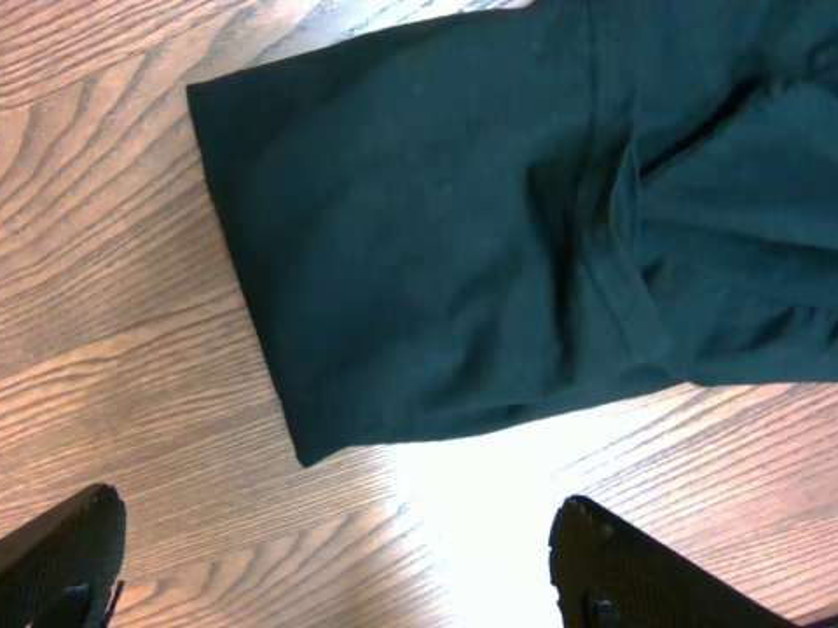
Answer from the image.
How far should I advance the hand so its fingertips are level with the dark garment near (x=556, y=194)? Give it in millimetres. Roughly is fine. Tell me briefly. Estimated 211mm.
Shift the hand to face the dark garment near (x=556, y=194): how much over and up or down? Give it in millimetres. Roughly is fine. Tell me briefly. 107mm right and 2mm up, roughly.
